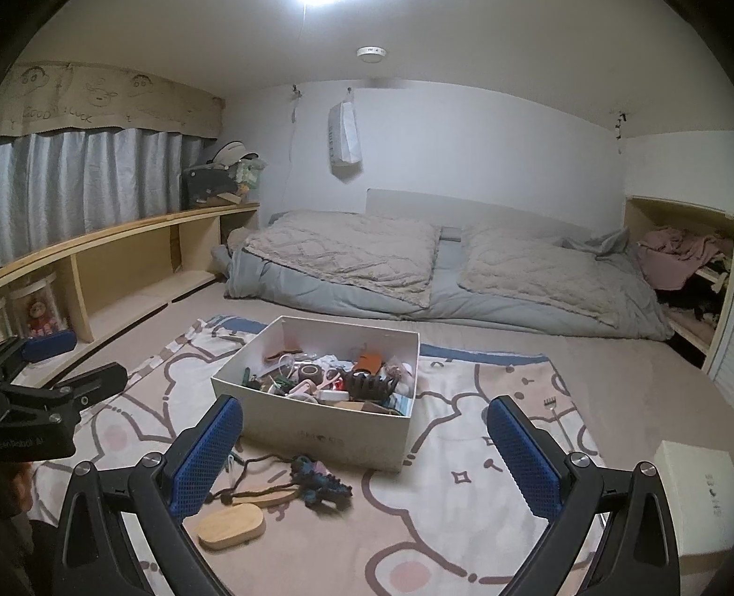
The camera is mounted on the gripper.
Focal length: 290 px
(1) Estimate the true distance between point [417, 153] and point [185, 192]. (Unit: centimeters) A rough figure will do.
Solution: 110
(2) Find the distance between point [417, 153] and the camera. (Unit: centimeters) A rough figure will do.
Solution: 117
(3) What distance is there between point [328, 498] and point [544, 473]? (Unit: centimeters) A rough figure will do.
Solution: 34
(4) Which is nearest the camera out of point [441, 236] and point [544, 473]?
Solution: point [544, 473]
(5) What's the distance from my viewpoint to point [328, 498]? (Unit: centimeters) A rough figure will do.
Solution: 31
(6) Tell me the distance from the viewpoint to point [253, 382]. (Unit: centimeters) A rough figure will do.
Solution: 45
